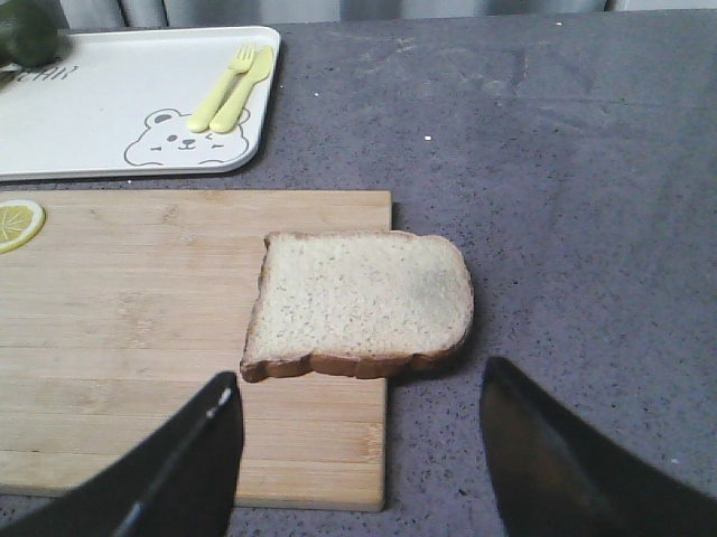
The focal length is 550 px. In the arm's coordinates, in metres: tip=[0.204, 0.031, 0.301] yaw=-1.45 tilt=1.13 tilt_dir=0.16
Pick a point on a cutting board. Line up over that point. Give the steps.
Cutting board: at (128, 297)
Where the gripper would land: below the image
Offset right in the image ≈ -0.173 m
Offset up in the image ≈ 0.184 m
Image right, in the arm's axes = (cos(yaw), sin(yaw)) = (cos(-1.45), sin(-1.45)) = (0.121, -0.993)
Image up, in the arm's axes = (-sin(yaw), cos(yaw)) = (0.993, 0.121)
Move = offset right × image right + offset up × image up = -0.173 × (0.121, -0.993) + 0.184 × (0.993, 0.121) = (0.162, 0.194) m
New position = tip + move = (0.204, 0.031) + (0.162, 0.194) = (0.366, 0.225) m
Length of the move = √(0.162² + 0.194²) = 0.253 m
Lined up before moving (within 0.02 m)? 0.253 ≥ 0.02, so no
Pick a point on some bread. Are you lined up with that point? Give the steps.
Bread: at (364, 304)
Where the gripper would land: below the image
Offset right in the image ≈ -0.013 m
Offset up in the image ≈ 0.158 m
Image right, in the arm's axes = (cos(yaw), sin(yaw)) = (cos(-1.45), sin(-1.45)) = (0.121, -0.993)
Image up, in the arm's axes = (-sin(yaw), cos(yaw)) = (0.993, 0.121)
Move = offset right × image right + offset up × image up = -0.013 × (0.121, -0.993) + 0.158 × (0.993, 0.121) = (0.155, 0.032) m
New position = tip + move = (0.204, 0.031) + (0.155, 0.032) = (0.359, 0.063) m
Length of the move = √(0.155² + 0.032²) = 0.158 m
Lined up (within 0.02 m)? 0.158 ≥ 0.02, so no
